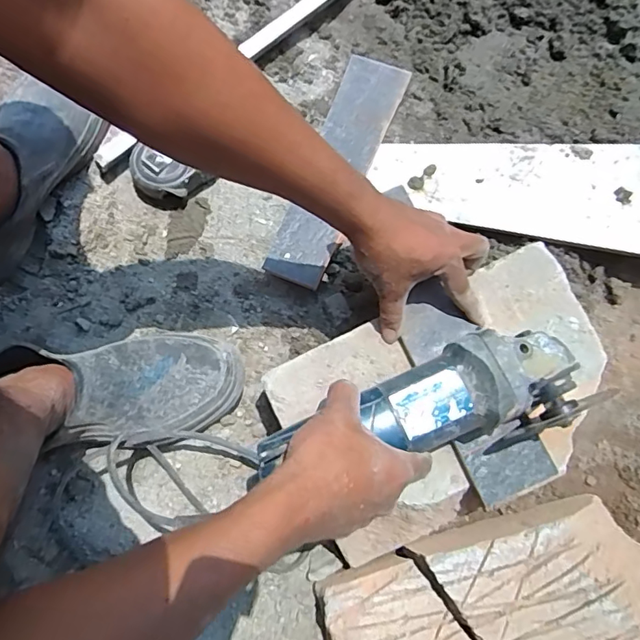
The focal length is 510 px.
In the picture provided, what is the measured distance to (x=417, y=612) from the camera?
440 mm

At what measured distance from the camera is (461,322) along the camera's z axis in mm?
468

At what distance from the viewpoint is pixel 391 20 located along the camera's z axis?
63.8 cm

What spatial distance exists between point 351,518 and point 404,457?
0.058m

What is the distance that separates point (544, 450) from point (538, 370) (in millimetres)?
97

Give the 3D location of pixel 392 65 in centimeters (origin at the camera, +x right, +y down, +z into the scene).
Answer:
(8.7, -30.7, 62.0)

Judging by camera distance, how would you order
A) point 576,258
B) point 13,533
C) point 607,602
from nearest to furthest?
1. point 607,602
2. point 13,533
3. point 576,258

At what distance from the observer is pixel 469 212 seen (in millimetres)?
561

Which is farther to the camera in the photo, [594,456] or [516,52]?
[516,52]

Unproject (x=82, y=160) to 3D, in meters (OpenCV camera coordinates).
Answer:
(-0.259, -0.175, 0.562)

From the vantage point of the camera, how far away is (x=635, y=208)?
543 millimetres

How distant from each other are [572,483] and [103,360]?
475mm

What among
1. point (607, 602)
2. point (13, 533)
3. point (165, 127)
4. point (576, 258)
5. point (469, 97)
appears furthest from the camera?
point (469, 97)

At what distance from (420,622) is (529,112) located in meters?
0.554

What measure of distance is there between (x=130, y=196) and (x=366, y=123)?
0.278 meters

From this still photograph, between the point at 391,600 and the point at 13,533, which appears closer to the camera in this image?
the point at 391,600

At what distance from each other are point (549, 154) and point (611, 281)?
0.510 feet

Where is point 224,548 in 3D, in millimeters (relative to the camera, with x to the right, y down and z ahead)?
(-53, 128, 288)

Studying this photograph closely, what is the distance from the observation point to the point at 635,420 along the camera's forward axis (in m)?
0.537

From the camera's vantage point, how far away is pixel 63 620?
0.251 meters

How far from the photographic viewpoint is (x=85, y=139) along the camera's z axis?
548 millimetres

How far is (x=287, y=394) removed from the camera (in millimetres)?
461

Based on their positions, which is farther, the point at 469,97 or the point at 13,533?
the point at 469,97
